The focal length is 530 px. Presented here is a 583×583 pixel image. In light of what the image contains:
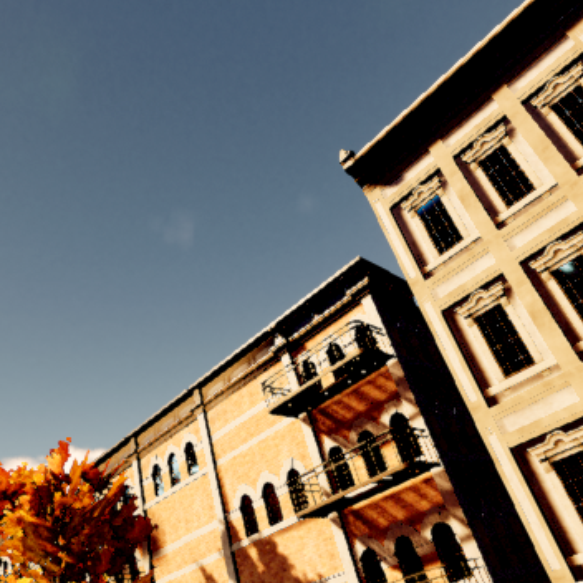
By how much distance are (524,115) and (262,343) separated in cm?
903

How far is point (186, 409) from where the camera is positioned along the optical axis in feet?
58.3

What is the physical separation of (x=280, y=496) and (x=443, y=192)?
8.75m

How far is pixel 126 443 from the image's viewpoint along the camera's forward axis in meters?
19.5

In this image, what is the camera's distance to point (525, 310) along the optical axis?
10.2 meters

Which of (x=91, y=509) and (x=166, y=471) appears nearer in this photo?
(x=91, y=509)

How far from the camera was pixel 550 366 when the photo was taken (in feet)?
31.5

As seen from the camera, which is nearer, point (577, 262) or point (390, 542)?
point (577, 262)

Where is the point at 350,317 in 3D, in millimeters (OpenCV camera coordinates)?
(1507, 724, 14112)

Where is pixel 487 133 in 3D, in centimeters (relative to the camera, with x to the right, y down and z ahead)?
(412, -331, 1177)

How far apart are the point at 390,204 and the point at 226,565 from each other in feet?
35.4

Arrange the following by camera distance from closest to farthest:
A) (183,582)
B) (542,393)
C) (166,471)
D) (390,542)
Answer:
1. (542,393)
2. (390,542)
3. (183,582)
4. (166,471)

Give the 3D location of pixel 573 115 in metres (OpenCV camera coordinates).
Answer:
(5.32, -3.31, 10.67)

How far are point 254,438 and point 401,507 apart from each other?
5.06 meters

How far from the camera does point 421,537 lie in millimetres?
11222

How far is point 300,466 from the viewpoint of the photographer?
45.5ft

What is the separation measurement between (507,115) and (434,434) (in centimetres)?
689

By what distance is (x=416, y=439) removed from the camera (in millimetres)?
12111

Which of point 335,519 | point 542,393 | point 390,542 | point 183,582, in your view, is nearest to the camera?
point 542,393

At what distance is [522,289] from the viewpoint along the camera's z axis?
10173mm

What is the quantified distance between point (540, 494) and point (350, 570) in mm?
4991

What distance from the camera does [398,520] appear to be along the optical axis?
11.7m

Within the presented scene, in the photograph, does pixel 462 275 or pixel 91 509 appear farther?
pixel 91 509
